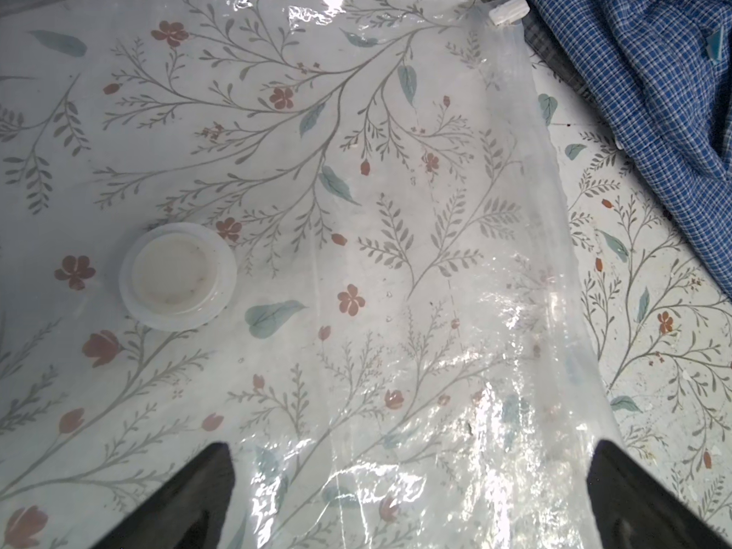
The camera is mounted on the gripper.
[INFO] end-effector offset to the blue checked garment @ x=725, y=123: 24.4 cm right, 4.2 cm up, 23.2 cm forward.
